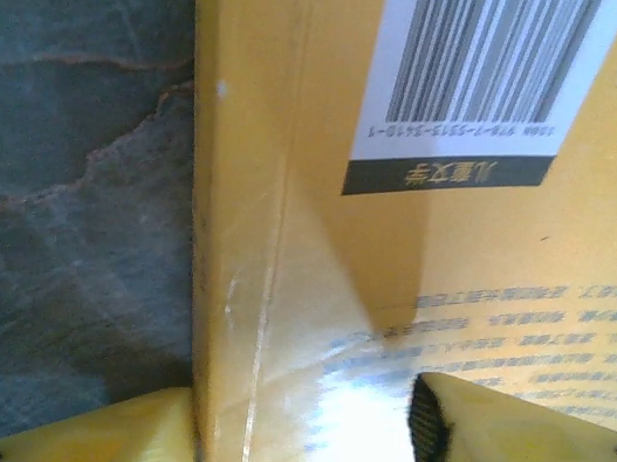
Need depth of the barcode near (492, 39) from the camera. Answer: That's 0.067 m.
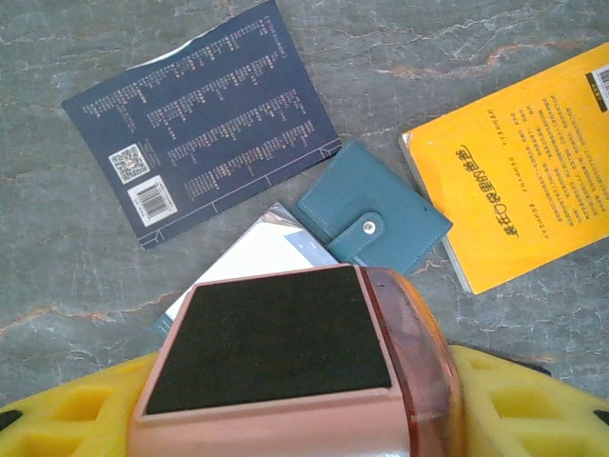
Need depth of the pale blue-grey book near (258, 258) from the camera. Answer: That's 0.296 m.
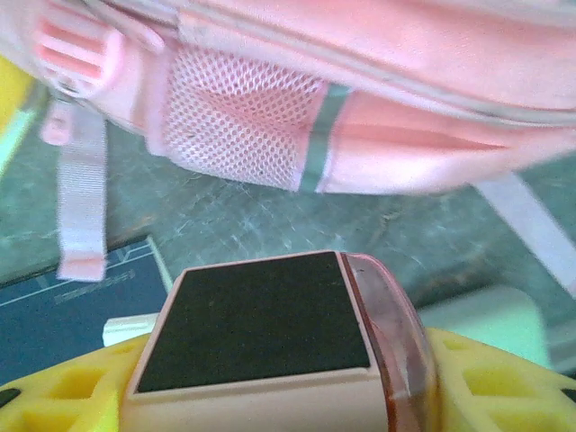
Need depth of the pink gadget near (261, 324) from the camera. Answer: That's 0.074 m.
